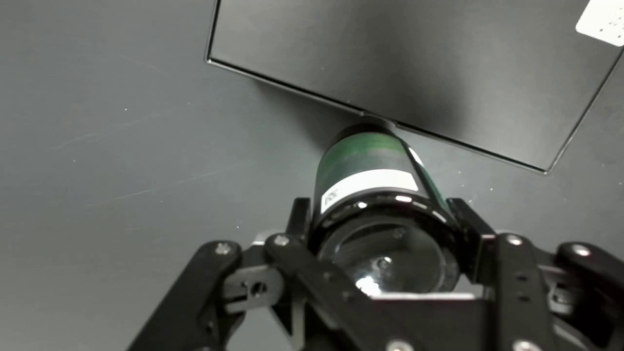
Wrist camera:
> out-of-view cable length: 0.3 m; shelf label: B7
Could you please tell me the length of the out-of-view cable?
The out-of-view cable is 0.3 m long.
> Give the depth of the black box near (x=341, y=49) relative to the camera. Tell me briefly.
Approximately 0.186m.
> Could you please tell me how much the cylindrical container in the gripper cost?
Sorry, the photo can't tell me that.
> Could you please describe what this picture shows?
A black robotic gripper is holding a dark cylindrical container with green and white on its side, near a flat black rectangular object on a dark grey surface.
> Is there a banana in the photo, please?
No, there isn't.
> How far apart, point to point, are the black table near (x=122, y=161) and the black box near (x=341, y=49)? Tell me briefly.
0.214m
